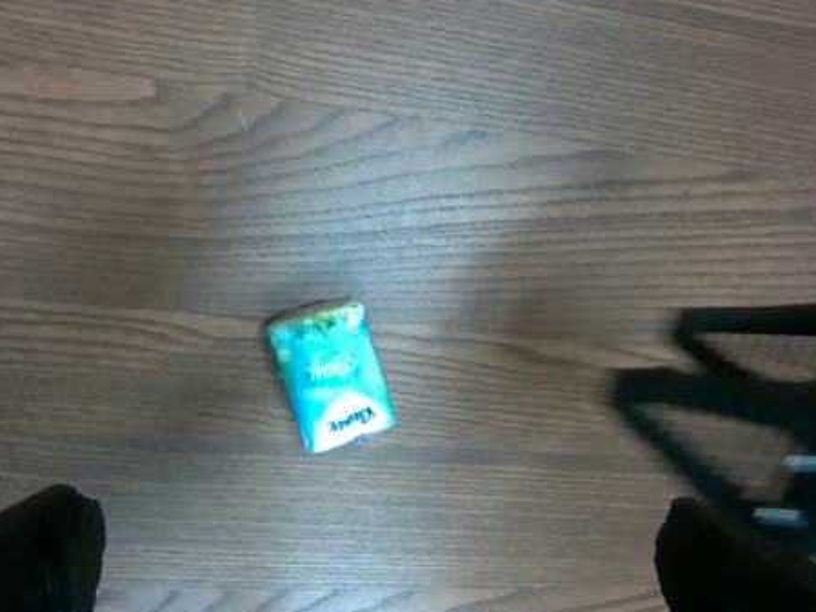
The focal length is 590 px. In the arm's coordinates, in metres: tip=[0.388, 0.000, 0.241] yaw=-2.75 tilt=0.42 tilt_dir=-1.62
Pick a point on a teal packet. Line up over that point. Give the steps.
Teal packet: at (318, 333)
Spot straight below the gripper: (295, 348)
Offset right in the image ~ 0.012 m
Offset up in the image ~ 0.008 m
Image right, in the arm's axes = (cos(yaw), sin(yaw)) = (cos(-2.75), sin(-2.75)) = (-0.924, -0.382)
Image up, in the arm's axes = (-sin(yaw), cos(yaw)) = (0.382, -0.924)
Move = offset right * image right + offset up * image up = 0.012 * (-0.924, -0.382) + 0.008 * (0.382, -0.924) = (-0.008, -0.012) m
Target = tip + move = (0.388, 0.000) + (-0.008, -0.012) = (0.380, -0.012) m
Distance to move = sqrt((-0.008)**2 + (-0.012)**2) = 0.014 m
Lined up to begin with (within 0.02 m)? 0.014 < 0.02, so yes
